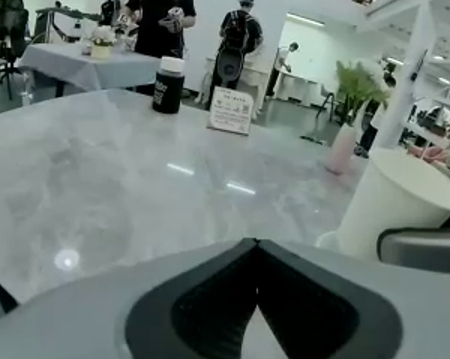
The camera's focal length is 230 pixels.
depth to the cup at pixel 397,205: 11.3 cm
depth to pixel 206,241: 28.9 cm
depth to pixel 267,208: 36.8 cm
